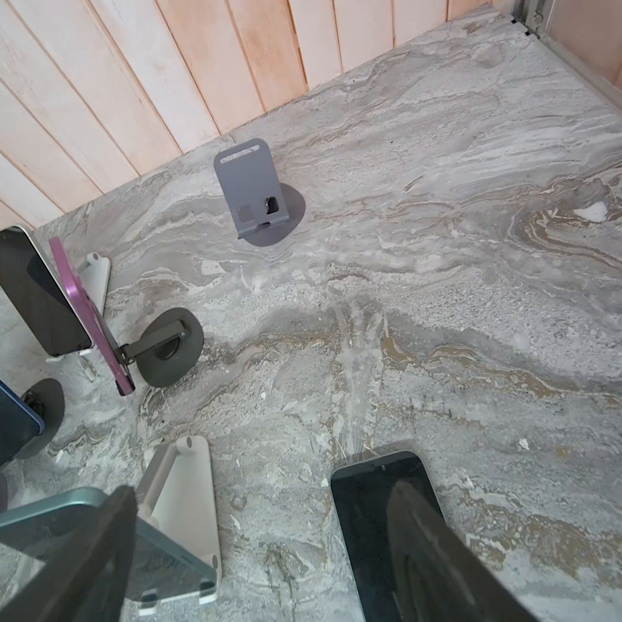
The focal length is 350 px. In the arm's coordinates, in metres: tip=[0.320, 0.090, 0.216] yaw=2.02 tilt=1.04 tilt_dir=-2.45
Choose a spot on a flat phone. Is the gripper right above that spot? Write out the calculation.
Flat phone: at (361, 517)
Going straight down, the gripper lands at: (360, 512)
Gap right in the picture ≈ 0.001 m
Gap up in the picture ≈ -0.003 m
Picture right, in the arm's axes = (cos(yaw), sin(yaw)) = (cos(2.02), sin(2.02)) = (-0.434, 0.901)
Picture up, in the arm's axes = (-sin(yaw), cos(yaw)) = (-0.901, -0.434)
Move = gap right × picture right + gap up × picture up = 0.001 × (-0.434, 0.901) + (-0.003) × (-0.901, -0.434) = (0.002, 0.002) m
New position = tip + move = (0.320, 0.090) + (0.002, 0.002) = (0.322, 0.092) m
Length of the move = √(0.002² + 0.002²) = 0.003 m
Lined up (within 0.02 m)? 0.003 < 0.02, so yes
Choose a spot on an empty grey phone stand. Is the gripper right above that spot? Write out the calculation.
Empty grey phone stand: at (253, 188)
Going straight down, the gripper lands at: (360, 512)
Gap right in the picture ≈ -0.058 m
Gap up in the picture ≈ 0.270 m
Picture right, in the arm's axes = (cos(yaw), sin(yaw)) = (cos(2.02), sin(2.02)) = (-0.434, 0.901)
Picture up, in the arm's axes = (-sin(yaw), cos(yaw)) = (-0.901, -0.434)
Move = gap right × picture right + gap up × picture up = -0.058 × (-0.434, 0.901) + 0.270 × (-0.901, -0.434) = (-0.218, -0.169) m
New position = tip + move = (0.320, 0.090) + (-0.218, -0.169) = (0.102, -0.079) m
Length of the move = √((-0.218)² + (-0.169)²) = 0.276 m
Lined up (within 0.02 m)? 0.276 ≥ 0.02, so no
